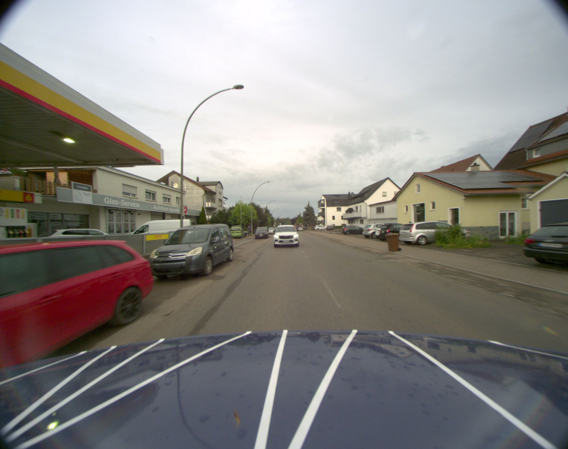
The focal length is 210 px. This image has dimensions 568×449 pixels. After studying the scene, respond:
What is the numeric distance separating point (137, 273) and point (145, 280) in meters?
0.28

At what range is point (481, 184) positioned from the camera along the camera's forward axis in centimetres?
1587

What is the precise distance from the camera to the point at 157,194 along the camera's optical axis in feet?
86.5

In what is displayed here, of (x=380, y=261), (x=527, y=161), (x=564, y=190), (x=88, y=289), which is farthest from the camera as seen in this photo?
(x=527, y=161)

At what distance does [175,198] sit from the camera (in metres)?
30.5

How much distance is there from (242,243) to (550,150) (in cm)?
3034

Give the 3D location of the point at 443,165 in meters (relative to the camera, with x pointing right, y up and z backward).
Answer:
(30.32, 11.25, -38.89)

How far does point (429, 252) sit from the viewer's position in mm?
10654

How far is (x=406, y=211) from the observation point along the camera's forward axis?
897 inches

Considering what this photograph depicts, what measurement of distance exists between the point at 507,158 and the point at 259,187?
3345cm

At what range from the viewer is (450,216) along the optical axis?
16.8m

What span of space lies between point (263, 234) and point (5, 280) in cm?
2529

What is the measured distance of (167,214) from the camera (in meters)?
28.3

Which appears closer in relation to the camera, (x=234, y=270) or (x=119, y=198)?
(x=234, y=270)

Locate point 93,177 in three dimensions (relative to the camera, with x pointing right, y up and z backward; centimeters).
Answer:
(-1647, 408, -1806)

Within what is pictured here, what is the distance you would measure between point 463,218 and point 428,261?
1010 cm

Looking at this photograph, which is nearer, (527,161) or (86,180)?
(86,180)

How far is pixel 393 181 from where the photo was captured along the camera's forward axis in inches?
1902

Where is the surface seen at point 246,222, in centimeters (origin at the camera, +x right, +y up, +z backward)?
(-752, 31, -4221)

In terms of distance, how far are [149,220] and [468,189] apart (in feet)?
102

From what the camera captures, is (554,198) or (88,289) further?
(554,198)

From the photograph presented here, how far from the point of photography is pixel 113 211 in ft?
63.8

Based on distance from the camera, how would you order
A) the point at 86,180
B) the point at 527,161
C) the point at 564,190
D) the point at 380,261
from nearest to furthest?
the point at 380,261, the point at 564,190, the point at 86,180, the point at 527,161
